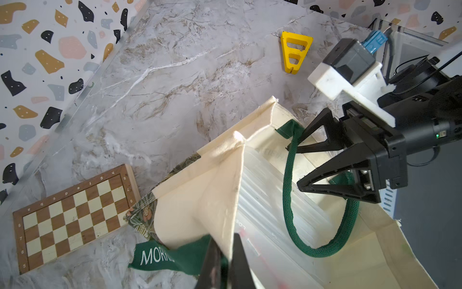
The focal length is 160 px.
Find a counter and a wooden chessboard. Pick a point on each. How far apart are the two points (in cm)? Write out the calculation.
Counter: at (174, 87), depth ≈ 45.6 cm
Wooden chessboard: at (75, 212), depth ≈ 33.9 cm
Difference in the image plane ≈ 33.2 cm
Depth difference = 45.6 - 33.9 = 11.7 cm
Distance = sqrt(difference in the image plane^2 + depth difference^2) = sqrt(33.2^2 + 11.7^2) = 35.2 cm
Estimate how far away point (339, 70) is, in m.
0.162
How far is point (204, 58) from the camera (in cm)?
48.3
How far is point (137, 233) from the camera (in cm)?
35.9
